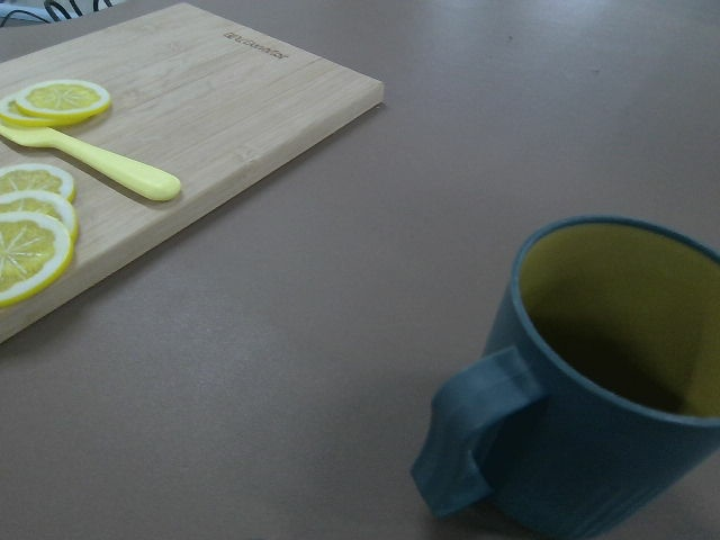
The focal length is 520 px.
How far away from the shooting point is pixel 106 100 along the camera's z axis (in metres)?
0.355

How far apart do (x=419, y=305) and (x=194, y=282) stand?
12.0 centimetres

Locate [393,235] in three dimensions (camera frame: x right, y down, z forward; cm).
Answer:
(2.0, -2.3, 31.5)

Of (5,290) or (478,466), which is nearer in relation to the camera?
(478,466)

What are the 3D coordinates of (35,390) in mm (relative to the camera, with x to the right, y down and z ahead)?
(-143, 52, 229)

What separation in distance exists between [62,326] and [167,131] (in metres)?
0.154

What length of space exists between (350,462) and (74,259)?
16.9 centimetres

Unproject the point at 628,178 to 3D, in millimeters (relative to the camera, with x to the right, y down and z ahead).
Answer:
(190, -67, 371)

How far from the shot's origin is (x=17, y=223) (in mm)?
263

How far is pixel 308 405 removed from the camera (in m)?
0.233

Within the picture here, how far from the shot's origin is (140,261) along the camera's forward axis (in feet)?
0.939

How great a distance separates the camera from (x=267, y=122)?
36.4cm

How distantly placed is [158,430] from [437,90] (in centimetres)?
34.9

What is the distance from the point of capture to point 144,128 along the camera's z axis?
347 mm

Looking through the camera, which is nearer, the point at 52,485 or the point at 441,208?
the point at 52,485

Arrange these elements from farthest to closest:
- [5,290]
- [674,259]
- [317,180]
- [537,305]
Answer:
[317,180]
[5,290]
[537,305]
[674,259]

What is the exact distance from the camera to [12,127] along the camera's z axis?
32.9cm

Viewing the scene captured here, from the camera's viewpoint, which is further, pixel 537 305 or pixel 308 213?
pixel 308 213

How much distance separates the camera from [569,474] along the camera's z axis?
0.538 ft

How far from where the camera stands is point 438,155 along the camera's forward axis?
37.6 centimetres

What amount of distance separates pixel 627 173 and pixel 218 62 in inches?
12.76

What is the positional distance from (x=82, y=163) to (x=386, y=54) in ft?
0.956

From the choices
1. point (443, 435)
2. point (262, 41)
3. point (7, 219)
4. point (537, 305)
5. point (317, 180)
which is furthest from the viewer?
point (262, 41)
